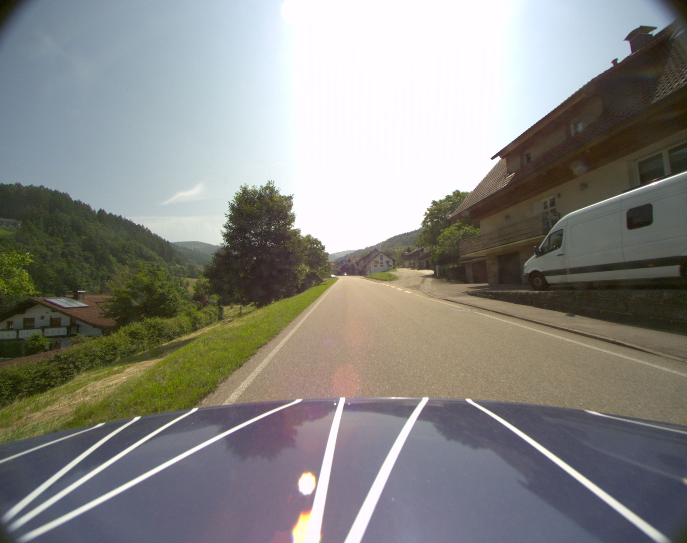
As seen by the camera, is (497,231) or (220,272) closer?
(497,231)

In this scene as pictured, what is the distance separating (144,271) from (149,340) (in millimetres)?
11737

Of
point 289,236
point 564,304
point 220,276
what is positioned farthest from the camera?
point 289,236

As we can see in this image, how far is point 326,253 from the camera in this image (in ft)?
122

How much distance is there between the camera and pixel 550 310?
320 inches

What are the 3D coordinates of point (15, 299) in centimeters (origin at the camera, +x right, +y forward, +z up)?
(-896, 667, -77)

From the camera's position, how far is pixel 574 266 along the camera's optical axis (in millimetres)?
7674

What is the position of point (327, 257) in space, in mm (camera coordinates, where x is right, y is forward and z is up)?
(-2434, 36072, 1996)

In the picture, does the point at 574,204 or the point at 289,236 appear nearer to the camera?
the point at 574,204

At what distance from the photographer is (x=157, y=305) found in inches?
1123

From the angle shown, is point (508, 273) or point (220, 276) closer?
point (508, 273)

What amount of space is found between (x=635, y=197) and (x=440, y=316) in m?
5.86

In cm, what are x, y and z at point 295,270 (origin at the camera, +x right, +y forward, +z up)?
(-454, 2333, 8)

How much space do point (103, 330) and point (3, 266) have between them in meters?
27.9

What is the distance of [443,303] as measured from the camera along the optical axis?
12.8 metres

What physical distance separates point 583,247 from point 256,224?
1842 centimetres

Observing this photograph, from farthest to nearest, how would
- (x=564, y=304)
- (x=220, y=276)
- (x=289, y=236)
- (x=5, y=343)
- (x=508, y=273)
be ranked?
(x=5, y=343)
(x=289, y=236)
(x=220, y=276)
(x=508, y=273)
(x=564, y=304)

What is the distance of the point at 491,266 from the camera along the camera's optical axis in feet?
57.7

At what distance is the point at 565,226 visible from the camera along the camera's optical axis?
808 cm

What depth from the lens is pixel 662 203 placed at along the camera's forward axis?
222 inches

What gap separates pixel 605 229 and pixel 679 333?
3061 mm

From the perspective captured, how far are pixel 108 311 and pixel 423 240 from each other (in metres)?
42.0

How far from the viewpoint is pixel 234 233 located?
19.2 m
